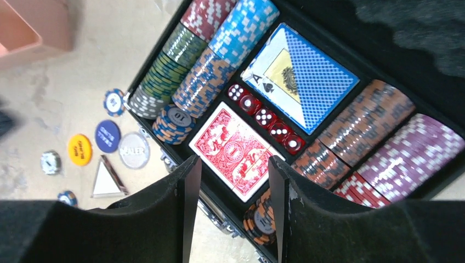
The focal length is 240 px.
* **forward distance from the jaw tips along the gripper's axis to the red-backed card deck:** 6.3 cm
